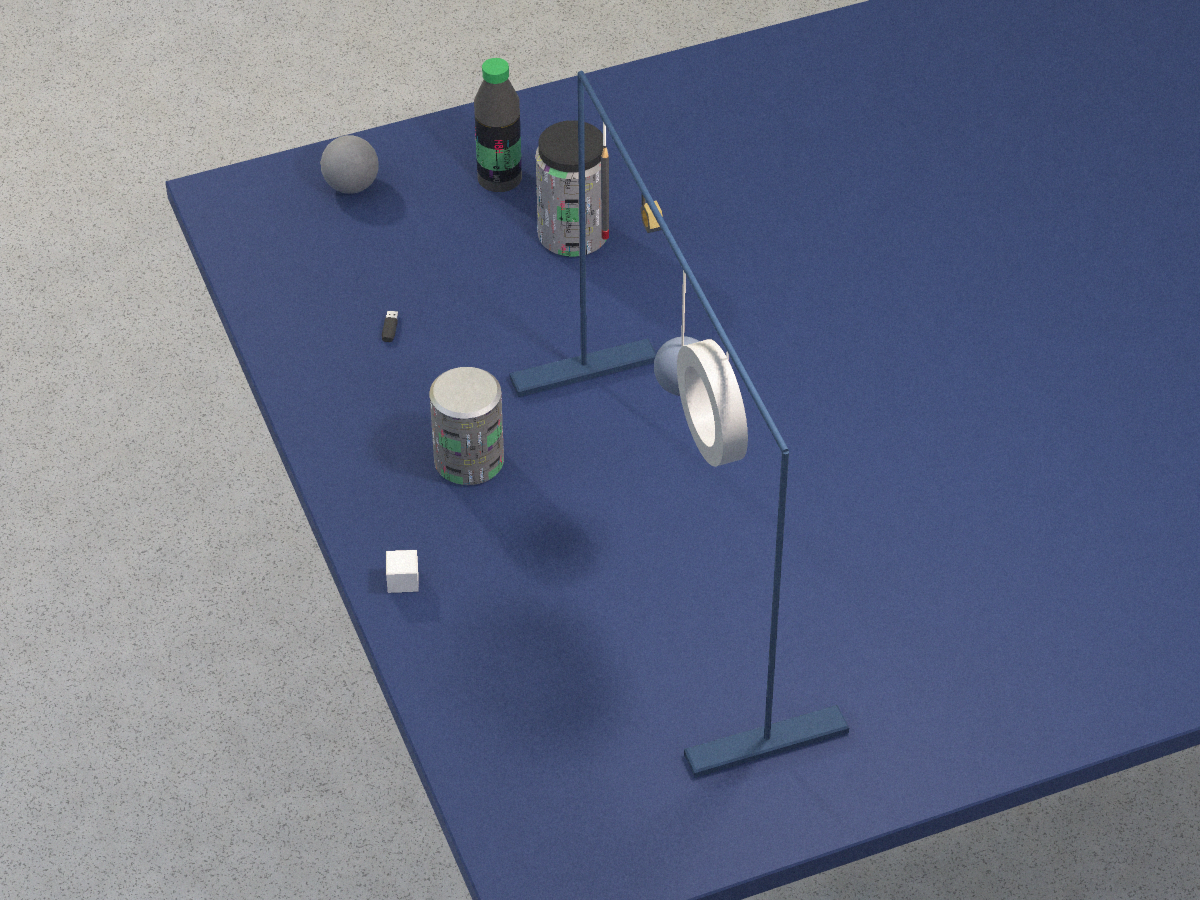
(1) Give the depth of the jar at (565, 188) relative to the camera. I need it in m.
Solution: About 3.15 m.
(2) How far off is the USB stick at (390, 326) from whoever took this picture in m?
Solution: About 3.15 m.
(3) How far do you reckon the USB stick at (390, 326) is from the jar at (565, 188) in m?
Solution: About 0.25 m.
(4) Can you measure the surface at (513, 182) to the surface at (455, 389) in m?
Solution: About 0.44 m.
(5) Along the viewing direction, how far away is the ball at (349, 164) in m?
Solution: About 3.26 m.
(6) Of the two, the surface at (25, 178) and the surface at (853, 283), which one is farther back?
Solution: The surface at (25, 178).
